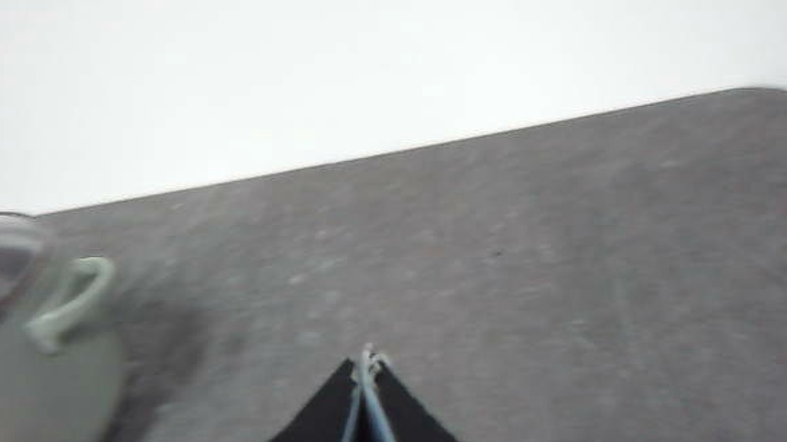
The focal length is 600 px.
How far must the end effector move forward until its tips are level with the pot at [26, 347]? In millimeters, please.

190 millimeters

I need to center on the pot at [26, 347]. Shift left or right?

Left

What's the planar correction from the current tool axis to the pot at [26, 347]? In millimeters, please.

195 millimeters to the left, 103 millimeters down

